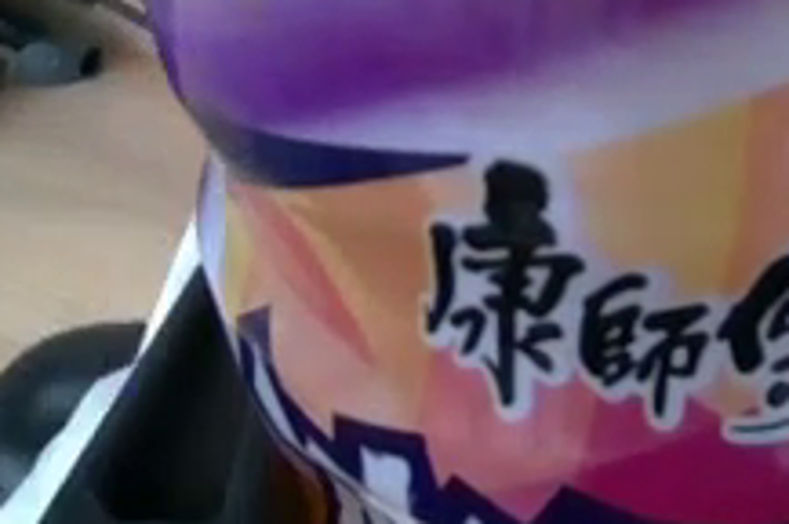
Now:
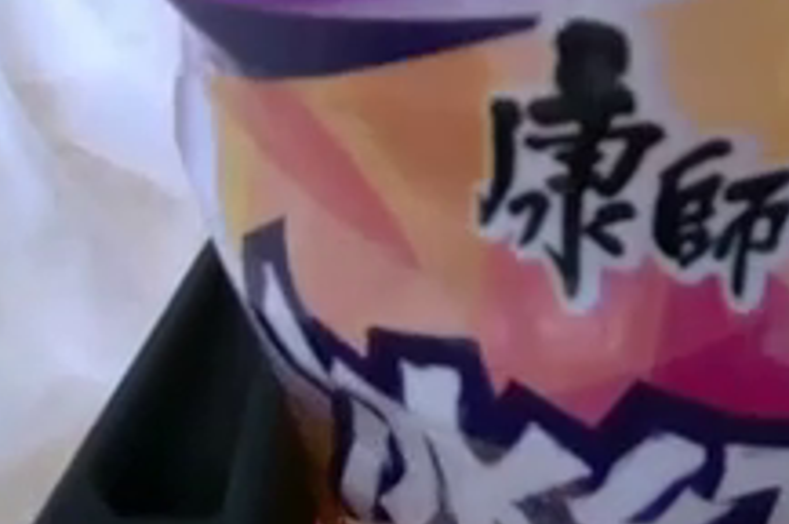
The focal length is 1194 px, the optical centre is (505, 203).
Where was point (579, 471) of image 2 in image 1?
moved
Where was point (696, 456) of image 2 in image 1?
moved
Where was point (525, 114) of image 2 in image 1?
moved
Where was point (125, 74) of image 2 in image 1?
hidden
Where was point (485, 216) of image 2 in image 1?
moved
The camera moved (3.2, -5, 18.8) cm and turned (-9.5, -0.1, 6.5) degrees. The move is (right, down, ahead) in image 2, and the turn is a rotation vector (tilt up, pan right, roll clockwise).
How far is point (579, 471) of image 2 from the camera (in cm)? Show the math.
Match in image 1: it moved, so can't triangulate
Depth by eye ≈ 6.8 cm
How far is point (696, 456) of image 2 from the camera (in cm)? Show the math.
Match in image 1: it moved, so can't triangulate
Depth by eye ≈ 6.6 cm
